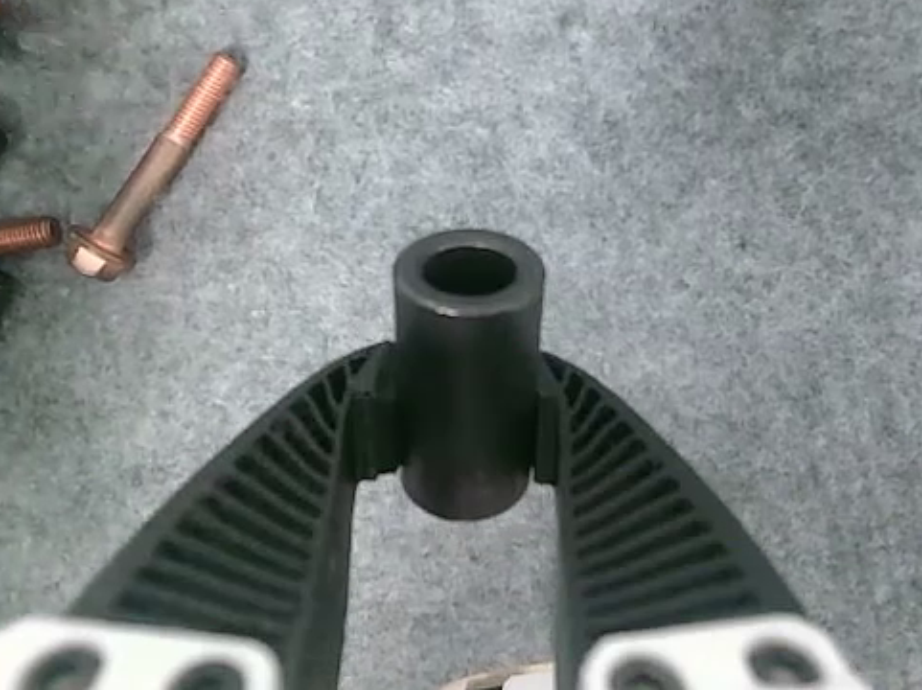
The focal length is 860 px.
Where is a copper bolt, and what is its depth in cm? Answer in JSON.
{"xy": [98, 253], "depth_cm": 24.8}
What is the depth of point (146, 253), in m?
0.261
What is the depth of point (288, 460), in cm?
10.3
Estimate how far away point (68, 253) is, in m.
0.249
